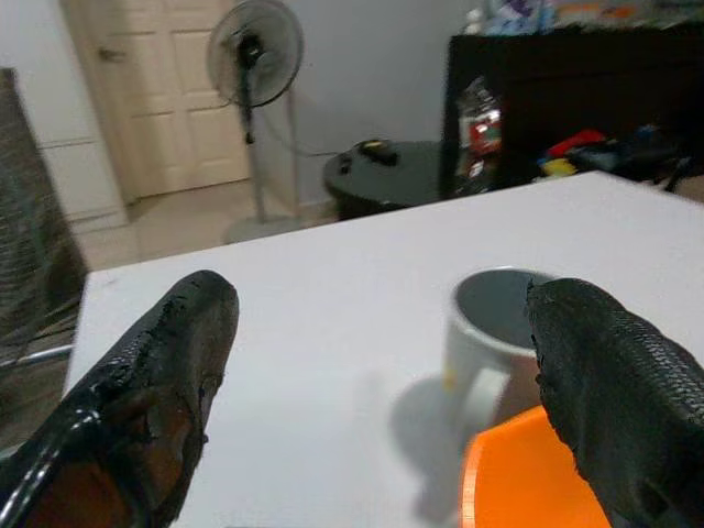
Can you measure the spot at pixel (x=277, y=499) to the spot at pixel (x=417, y=427)? (Unit: inches) A rough figure will do.
=> About 4 inches apart.
Please tell me the depth of the spot at pixel (x=306, y=481) as seen from the camera. (Unit: inches) A rough figure will do.
=> 9 inches or so.
Does the spot at pixel (x=46, y=329) lie farther from the camera than the spot at pixel (x=277, y=499)?
=> yes
Between the spot at pixel (x=515, y=20) and the spot at pixel (x=14, y=351), what's closest to the camera?
=> That would be the spot at pixel (x=14, y=351).
depth check: the spot at pixel (x=495, y=376) vs the spot at pixel (x=417, y=427), which is farther
=> The spot at pixel (x=417, y=427).
